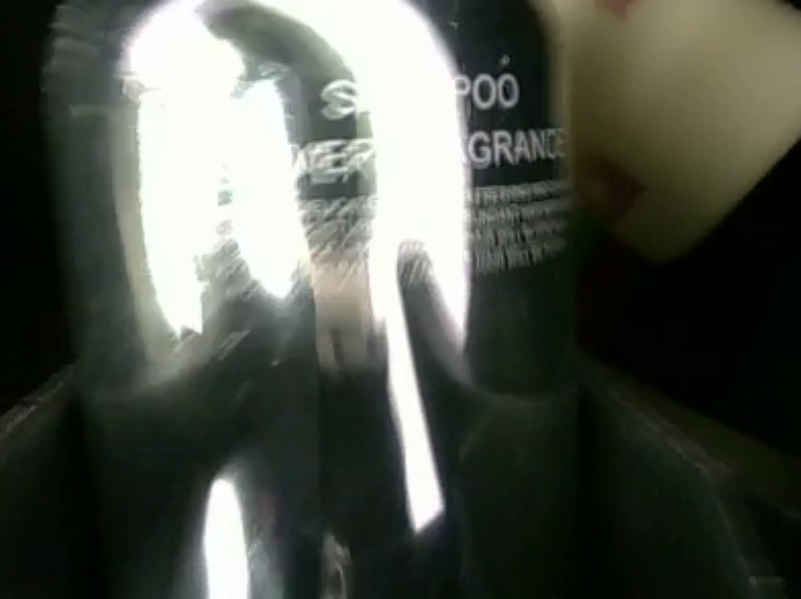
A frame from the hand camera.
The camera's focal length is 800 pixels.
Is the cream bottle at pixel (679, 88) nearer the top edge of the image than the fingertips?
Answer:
Yes.
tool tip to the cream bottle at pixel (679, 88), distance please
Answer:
0.123 metres.
